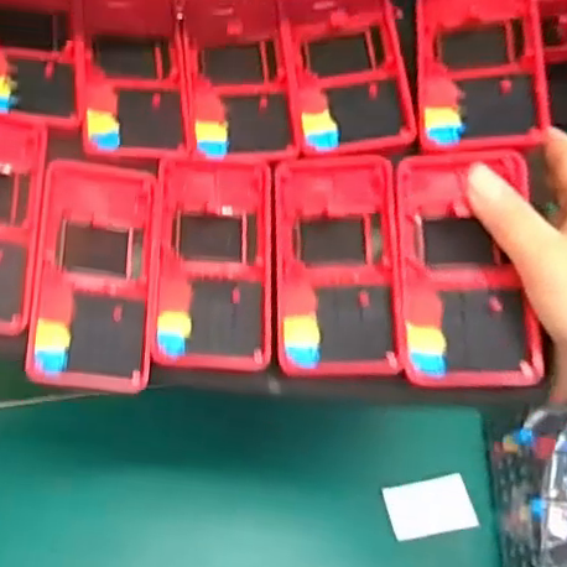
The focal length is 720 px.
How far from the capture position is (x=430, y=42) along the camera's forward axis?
1.553 ft

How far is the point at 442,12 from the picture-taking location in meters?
0.485

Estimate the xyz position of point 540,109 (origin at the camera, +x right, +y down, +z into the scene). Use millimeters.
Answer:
(127, -86, 436)

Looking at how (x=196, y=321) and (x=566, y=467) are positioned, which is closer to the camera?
(x=196, y=321)

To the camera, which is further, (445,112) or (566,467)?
(566,467)

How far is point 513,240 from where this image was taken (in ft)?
1.260

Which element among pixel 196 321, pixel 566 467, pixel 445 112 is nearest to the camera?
pixel 196 321

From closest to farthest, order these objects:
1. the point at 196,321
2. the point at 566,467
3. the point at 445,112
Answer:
1. the point at 196,321
2. the point at 445,112
3. the point at 566,467

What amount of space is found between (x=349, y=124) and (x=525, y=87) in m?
0.226

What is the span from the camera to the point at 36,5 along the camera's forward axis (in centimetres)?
44.5

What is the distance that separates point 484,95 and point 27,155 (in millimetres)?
251

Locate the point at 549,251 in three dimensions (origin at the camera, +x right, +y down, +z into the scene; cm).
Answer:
(11.8, -1.1, 37.5)

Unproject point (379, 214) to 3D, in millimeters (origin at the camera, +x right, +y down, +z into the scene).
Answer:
(47, -34, 423)

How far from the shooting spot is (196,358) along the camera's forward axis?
0.364m

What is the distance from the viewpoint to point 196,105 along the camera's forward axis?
0.442 metres

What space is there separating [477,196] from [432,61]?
0.109m

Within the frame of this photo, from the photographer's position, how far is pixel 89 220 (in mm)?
391

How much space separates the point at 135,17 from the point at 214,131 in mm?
95

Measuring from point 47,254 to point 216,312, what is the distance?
93 millimetres

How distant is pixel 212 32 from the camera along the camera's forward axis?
1.566 feet

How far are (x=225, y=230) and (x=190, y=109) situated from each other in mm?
78

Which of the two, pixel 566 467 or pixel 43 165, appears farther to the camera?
pixel 566 467

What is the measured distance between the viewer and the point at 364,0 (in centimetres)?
50.5
